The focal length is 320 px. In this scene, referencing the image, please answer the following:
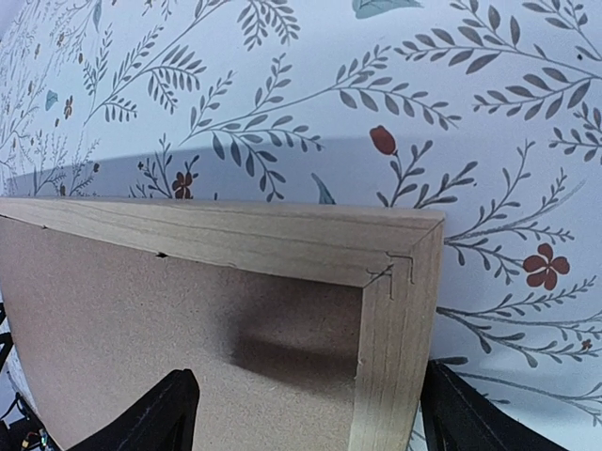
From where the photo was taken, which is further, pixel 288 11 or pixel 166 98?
pixel 166 98

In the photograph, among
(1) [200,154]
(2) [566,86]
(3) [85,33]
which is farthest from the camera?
(3) [85,33]

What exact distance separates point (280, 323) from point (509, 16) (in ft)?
0.413

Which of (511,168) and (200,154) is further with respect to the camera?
(200,154)

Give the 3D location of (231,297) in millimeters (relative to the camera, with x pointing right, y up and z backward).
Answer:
(-25, -26, -111)

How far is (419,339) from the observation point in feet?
0.259

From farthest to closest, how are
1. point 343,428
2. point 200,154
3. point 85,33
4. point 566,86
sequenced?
point 85,33 > point 200,154 > point 343,428 > point 566,86

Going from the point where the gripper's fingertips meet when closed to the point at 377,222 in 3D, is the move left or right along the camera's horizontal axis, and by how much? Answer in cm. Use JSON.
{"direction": "right", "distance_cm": 1.8}

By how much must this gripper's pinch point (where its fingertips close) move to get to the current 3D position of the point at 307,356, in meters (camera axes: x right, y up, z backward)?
(0.000, 0.007, -0.009)

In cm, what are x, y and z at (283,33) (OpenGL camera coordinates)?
(-0.7, 6.9, -10.3)

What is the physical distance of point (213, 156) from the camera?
0.398ft

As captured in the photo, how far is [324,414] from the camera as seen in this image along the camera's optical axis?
0.102m

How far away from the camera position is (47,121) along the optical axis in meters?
0.197

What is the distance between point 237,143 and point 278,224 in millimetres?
44

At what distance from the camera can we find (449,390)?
75 mm

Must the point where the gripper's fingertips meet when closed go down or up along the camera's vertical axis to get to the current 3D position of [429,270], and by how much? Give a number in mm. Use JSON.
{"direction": "up", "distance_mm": 40}

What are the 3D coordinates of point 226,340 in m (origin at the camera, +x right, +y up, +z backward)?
(-0.029, -0.045, -0.115)

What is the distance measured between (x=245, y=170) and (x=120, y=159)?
0.276 feet

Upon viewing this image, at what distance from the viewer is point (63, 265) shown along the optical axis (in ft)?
0.525

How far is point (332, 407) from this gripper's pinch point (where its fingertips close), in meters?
0.017

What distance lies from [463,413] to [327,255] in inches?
2.23

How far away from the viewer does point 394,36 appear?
87mm

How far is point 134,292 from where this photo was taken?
0.437ft

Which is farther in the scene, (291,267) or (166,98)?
(166,98)

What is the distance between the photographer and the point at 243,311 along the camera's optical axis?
11.0cm

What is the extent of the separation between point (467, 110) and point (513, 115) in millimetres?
14

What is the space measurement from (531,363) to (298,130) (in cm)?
11.1
